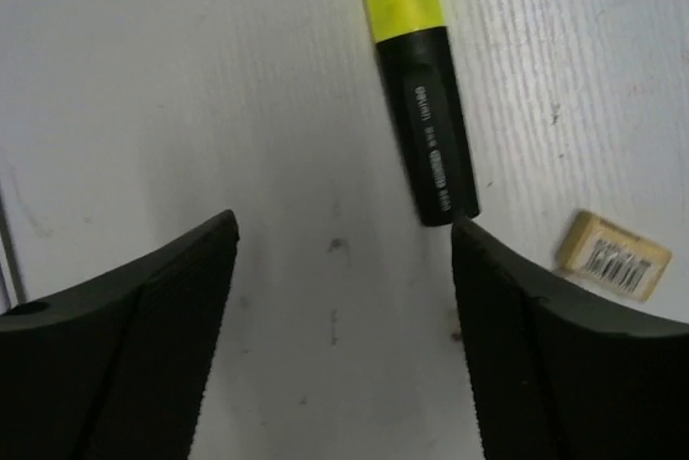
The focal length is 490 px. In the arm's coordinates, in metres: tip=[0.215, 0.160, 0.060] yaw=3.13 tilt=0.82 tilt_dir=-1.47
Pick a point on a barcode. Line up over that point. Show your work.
Barcode: at (613, 265)
Going straight down, the gripper lands at: (360, 202)
Error right in the picture ≈ 0.095 m
Error up in the picture ≈ -0.019 m
Picture right, in the arm's axes = (cos(yaw), sin(yaw)) = (cos(3.13), sin(3.13)) = (-1.000, 0.012)
Picture up, in the arm's axes = (-sin(yaw), cos(yaw)) = (-0.012, -1.000)
Move = error right × picture right + error up × picture up = 0.095 × (-1.000, 0.012) + (-0.019) × (-0.012, -1.000) = (-0.095, 0.020) m
Target = tip + move = (0.215, 0.160) + (-0.095, 0.020) = (0.120, 0.180) m
Length of the move = √((-0.095)² + 0.020²) = 0.097 m
Lined up already (within 0.02 m)? 0.097 ≥ 0.02, so no
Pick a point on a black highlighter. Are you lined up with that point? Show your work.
Black highlighter: at (404, 8)
Going straight down, the gripper lands at: (360, 202)
Error right in the picture ≈ 0.017 m
Error up in the picture ≈ 0.073 m
Picture right, in the arm's axes = (cos(yaw), sin(yaw)) = (cos(3.13), sin(3.13)) = (-1.000, 0.012)
Picture up, in the arm's axes = (-sin(yaw), cos(yaw)) = (-0.012, -1.000)
Move = error right × picture right + error up × picture up = 0.017 × (-1.000, 0.012) + 0.073 × (-0.012, -1.000) = (-0.018, -0.073) m
Target = tip + move = (0.215, 0.160) + (-0.018, -0.073) = (0.197, 0.087) m
Length of the move = √((-0.018)² + (-0.073)²) = 0.075 m
Lined up (within 0.02 m)? 0.075 ≥ 0.02, so no
